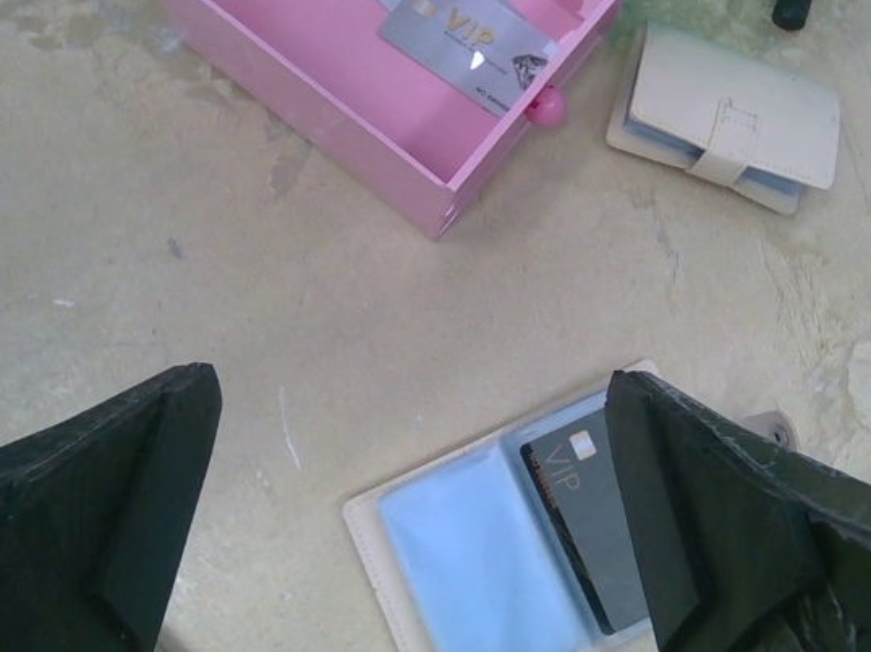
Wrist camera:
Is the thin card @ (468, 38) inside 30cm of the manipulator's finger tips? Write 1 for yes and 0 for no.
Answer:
1
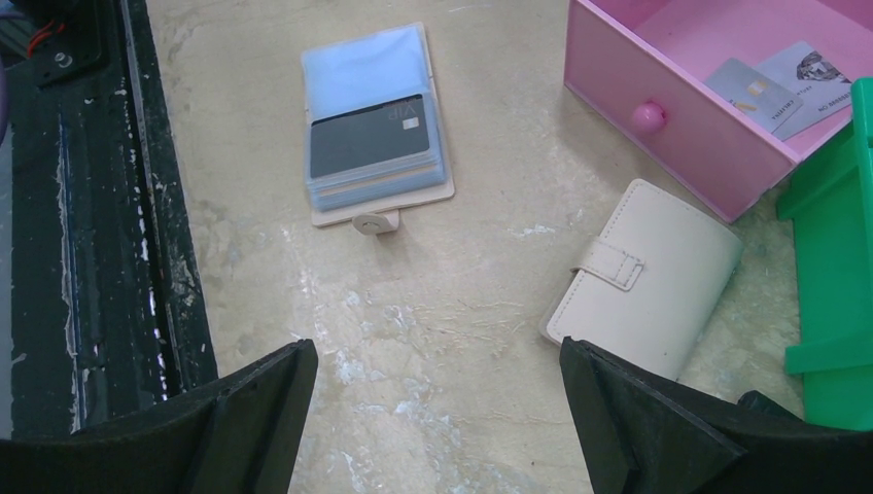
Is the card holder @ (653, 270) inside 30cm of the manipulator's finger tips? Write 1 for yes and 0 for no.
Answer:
1
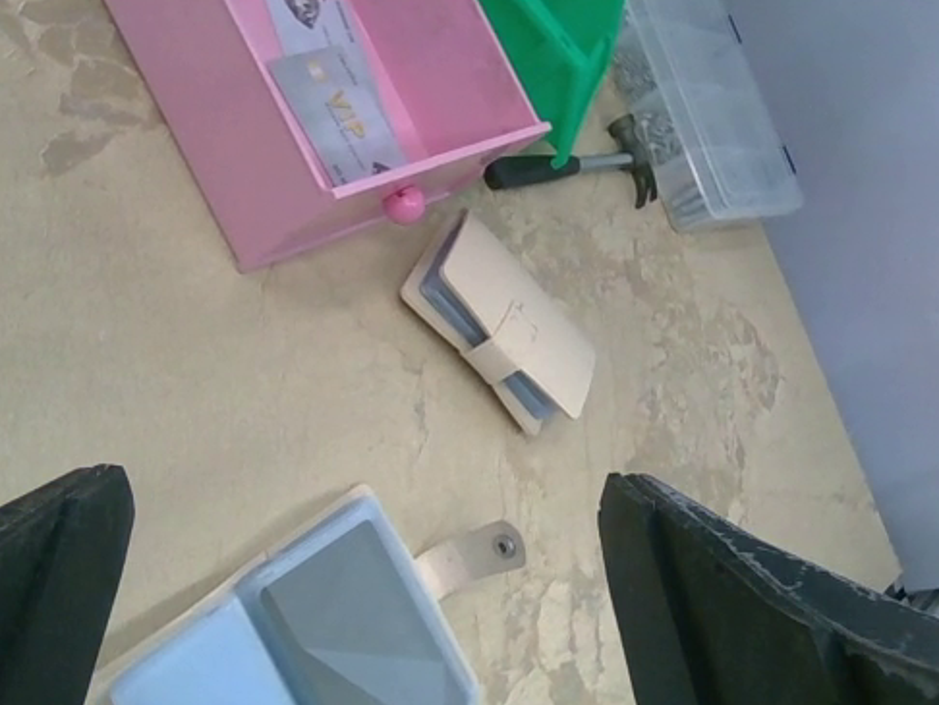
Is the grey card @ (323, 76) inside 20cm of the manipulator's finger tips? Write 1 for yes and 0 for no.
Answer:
0
